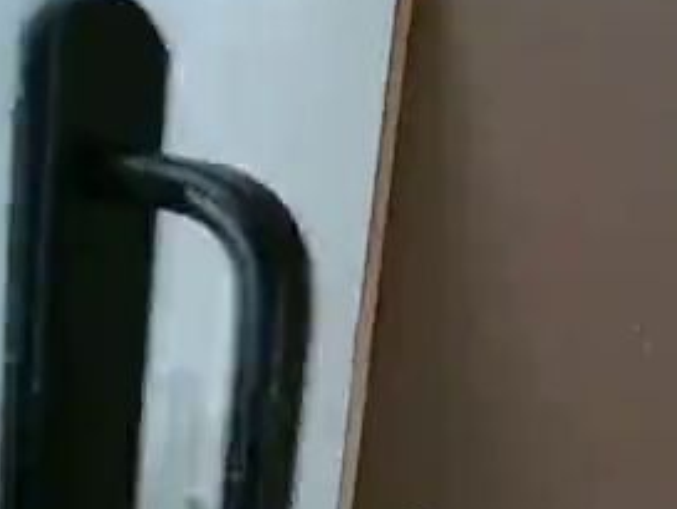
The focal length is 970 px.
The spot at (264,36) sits 18.4 cm from the camera.
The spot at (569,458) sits 25.1 cm from the camera.
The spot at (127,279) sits 14.7 cm from the camera.
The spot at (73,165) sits 13.5 cm from the camera.
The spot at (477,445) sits 26.1 cm from the camera.
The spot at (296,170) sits 20.6 cm from the camera.
